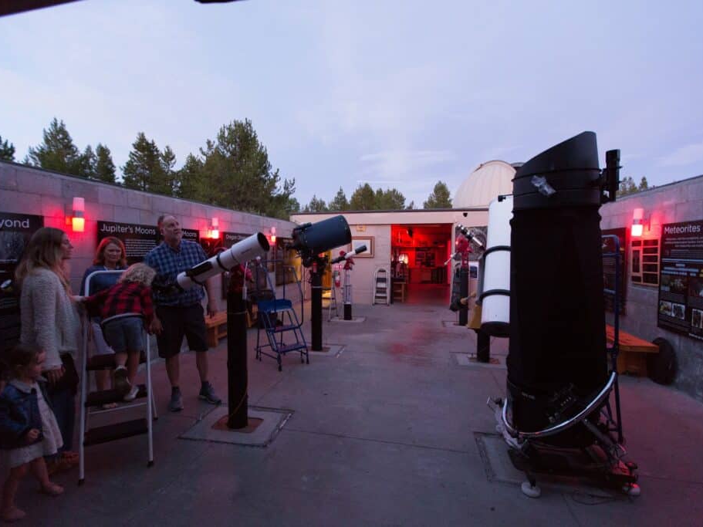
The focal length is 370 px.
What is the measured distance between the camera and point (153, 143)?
1374 inches

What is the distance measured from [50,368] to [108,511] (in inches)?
35.9

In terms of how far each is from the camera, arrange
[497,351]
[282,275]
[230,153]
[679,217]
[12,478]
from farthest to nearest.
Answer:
[230,153] → [282,275] → [497,351] → [679,217] → [12,478]

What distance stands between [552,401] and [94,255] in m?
4.65

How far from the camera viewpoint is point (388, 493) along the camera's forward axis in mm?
2358

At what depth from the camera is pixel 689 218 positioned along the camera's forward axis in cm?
420

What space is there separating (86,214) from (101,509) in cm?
307

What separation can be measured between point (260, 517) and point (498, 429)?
73.4 inches

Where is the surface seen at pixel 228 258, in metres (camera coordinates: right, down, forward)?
(-0.87, -0.03, 2.59)

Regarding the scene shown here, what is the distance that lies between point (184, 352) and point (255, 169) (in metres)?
22.1

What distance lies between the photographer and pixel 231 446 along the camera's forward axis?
285cm

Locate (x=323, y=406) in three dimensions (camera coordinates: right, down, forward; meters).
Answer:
(-0.28, 1.40, 3.65)

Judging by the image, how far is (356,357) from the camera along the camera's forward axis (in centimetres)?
542

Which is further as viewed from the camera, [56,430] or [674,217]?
[674,217]

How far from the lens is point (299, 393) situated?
12.9ft

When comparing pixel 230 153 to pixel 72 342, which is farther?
pixel 230 153

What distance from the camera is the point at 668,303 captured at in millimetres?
4518

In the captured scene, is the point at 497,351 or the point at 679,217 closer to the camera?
the point at 679,217

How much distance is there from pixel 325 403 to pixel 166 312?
5.77 feet

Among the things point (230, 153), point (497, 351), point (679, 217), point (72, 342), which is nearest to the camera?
point (72, 342)

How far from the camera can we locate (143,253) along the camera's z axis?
187 inches

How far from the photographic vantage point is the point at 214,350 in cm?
566

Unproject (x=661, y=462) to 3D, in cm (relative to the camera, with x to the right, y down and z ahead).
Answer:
(228, 146, 283)
